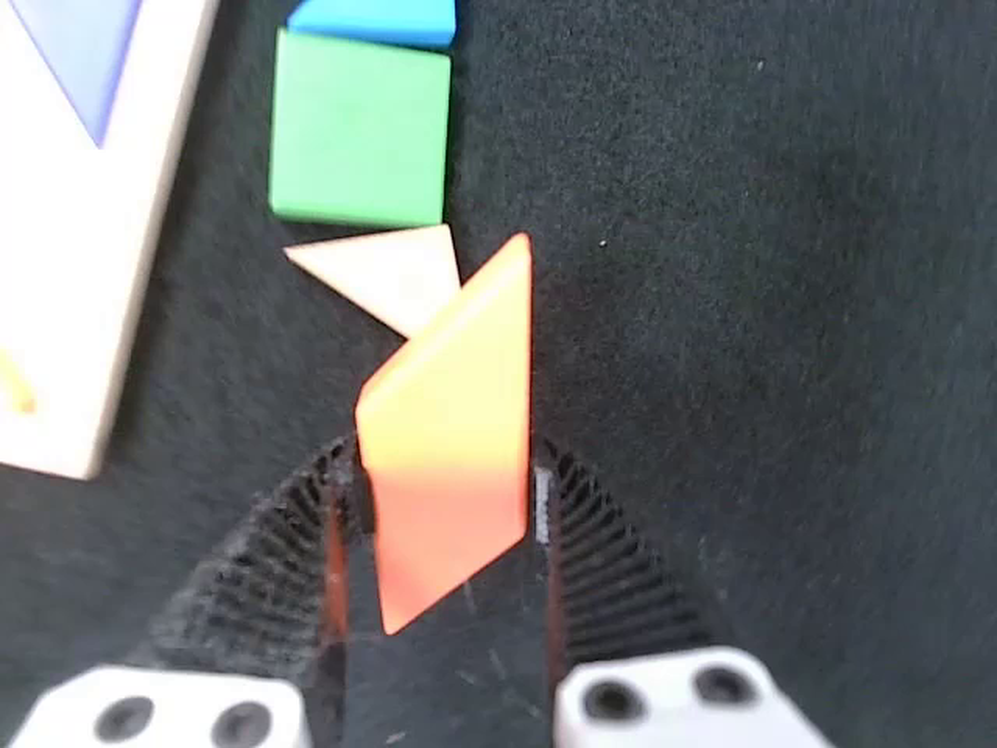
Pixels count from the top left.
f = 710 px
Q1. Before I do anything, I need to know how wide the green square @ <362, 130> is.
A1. Maybe 36mm.

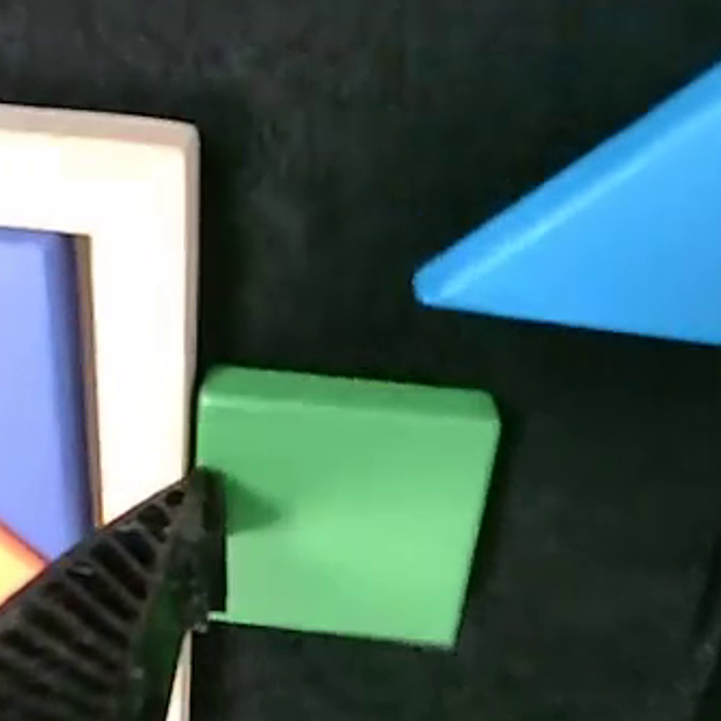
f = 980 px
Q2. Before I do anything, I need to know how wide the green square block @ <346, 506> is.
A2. Maybe 32mm.

